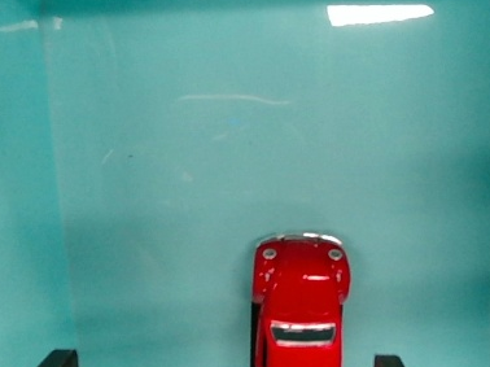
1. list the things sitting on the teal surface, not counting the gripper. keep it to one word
car
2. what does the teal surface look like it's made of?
smooth plastic
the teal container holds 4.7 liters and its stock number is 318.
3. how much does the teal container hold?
4.7 liters
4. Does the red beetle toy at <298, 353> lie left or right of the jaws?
Right.
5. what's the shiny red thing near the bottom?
a toy car
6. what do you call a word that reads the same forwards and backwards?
a palindrome
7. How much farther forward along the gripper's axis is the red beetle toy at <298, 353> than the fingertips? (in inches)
2 inches.
